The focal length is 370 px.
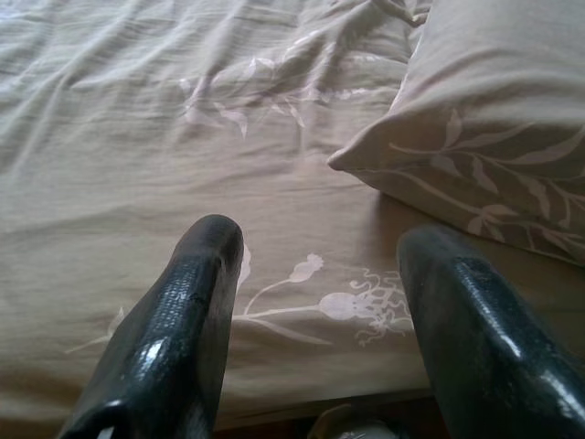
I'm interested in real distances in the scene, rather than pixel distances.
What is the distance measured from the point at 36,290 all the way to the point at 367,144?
27.6cm

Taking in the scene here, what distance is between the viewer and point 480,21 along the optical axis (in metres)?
0.276

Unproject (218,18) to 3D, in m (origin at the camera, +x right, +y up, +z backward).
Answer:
(-0.089, 0.229, -0.415)

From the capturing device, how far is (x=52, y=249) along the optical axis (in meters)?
0.291

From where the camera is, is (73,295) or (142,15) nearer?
(73,295)

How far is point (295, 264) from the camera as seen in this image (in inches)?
11.52

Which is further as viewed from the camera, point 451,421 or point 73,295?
point 73,295

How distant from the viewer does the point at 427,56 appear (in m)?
0.284

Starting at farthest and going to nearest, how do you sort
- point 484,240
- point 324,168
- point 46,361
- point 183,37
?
point 183,37 > point 324,168 > point 484,240 > point 46,361

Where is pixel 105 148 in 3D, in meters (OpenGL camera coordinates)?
(-0.175, 0.065, -0.334)

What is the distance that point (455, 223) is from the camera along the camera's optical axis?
0.987 ft

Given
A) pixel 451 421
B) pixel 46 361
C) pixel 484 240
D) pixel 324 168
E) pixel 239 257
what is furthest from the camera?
pixel 324 168

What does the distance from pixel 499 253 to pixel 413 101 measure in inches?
5.66

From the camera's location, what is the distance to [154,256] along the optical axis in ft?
0.954

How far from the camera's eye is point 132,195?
315mm

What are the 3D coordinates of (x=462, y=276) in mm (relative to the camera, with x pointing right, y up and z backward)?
(32, -11, -69)

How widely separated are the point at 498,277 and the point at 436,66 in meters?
0.229

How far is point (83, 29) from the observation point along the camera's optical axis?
1.316 ft

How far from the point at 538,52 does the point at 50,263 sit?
389 mm

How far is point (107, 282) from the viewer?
0.921 ft

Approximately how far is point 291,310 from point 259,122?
7.17 inches

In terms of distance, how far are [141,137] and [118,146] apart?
0.022 meters

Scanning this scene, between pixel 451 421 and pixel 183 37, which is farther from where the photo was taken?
pixel 183 37
